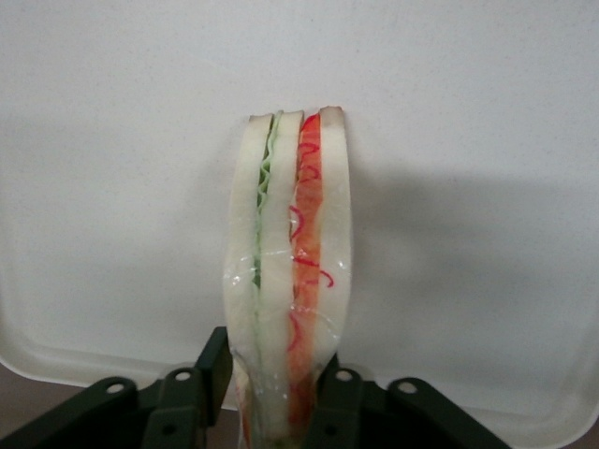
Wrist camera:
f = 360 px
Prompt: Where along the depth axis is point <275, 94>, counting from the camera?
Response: 17.9 cm

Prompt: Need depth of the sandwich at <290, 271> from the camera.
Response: 14.1 cm

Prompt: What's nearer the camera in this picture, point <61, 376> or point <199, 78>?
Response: point <199, 78>

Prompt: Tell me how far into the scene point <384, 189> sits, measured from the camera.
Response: 18.9 cm

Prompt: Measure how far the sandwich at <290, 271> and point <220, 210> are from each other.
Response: 7.7 cm

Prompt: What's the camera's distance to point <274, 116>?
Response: 18.0 cm

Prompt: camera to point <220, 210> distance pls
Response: 20.1 cm

